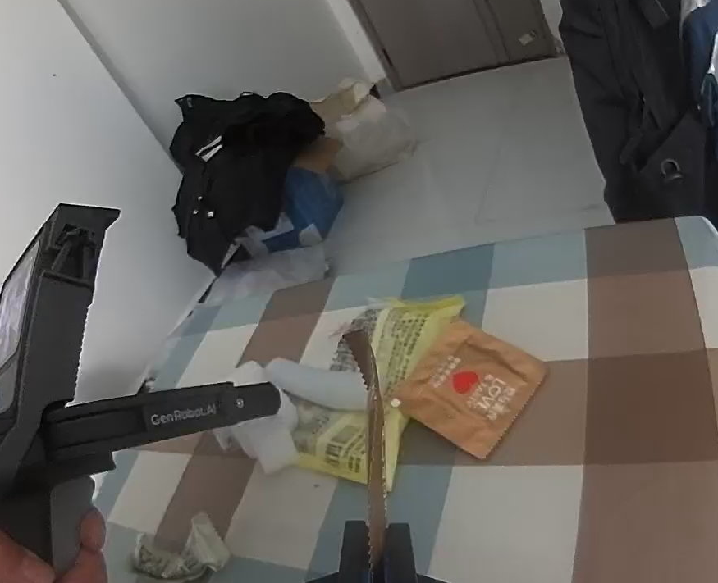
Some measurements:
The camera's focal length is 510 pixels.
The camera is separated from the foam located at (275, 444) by 10.3in.
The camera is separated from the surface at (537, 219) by 43.5in.
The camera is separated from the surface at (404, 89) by 96.0in.
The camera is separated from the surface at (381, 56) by 94.2in.
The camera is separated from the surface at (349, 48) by 91.6in.
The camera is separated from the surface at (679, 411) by 7.5in.
